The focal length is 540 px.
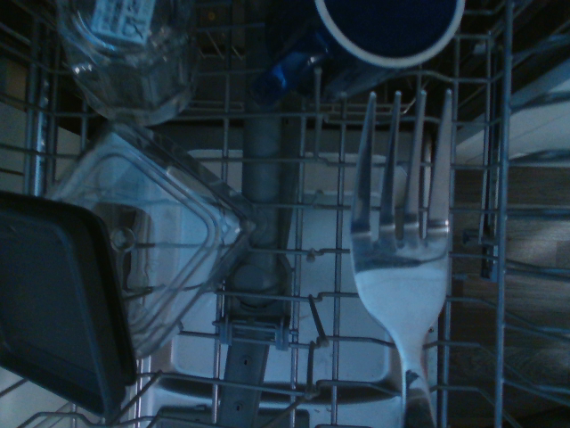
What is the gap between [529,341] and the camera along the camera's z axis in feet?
3.512

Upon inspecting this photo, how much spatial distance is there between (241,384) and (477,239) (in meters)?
0.214

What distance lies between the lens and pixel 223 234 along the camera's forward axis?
36.6 centimetres

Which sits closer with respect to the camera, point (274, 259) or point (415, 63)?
point (415, 63)

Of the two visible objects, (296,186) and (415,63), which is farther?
(296,186)

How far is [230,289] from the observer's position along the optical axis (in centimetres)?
39.3

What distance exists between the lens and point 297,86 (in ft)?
1.003

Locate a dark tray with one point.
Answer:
[53,303]

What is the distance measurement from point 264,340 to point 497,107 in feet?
0.800

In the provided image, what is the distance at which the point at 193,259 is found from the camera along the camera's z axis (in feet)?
1.200

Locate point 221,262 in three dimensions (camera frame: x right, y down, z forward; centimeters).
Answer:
(-4.5, 3.7, 37.2)

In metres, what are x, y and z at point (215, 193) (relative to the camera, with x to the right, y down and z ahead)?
(-0.048, -0.010, 0.368)

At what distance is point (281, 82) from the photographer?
0.294 m

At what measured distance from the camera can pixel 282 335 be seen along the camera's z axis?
0.375 metres

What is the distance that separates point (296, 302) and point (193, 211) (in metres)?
0.099

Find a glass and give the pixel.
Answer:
[134,85]

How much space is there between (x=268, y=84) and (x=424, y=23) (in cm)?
8.9

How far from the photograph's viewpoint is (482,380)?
3.597ft

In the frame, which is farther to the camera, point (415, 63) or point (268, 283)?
point (268, 283)

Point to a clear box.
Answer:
[168, 241]

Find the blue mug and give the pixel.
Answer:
(392,22)
